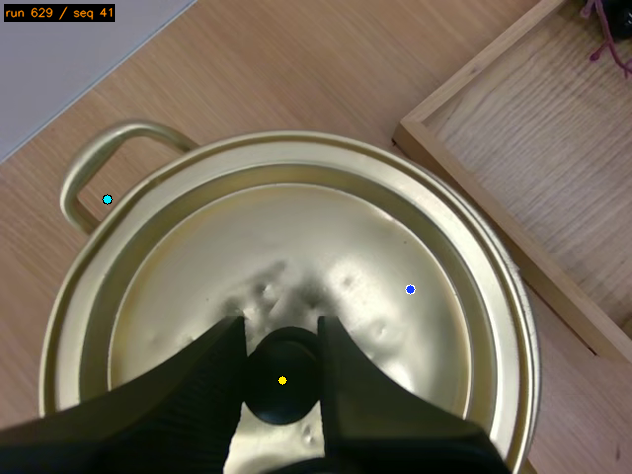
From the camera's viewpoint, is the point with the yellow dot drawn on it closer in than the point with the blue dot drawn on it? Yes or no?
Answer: yes
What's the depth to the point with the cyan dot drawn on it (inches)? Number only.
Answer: 8.8
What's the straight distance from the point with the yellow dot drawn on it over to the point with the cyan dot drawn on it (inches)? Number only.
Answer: 6.7
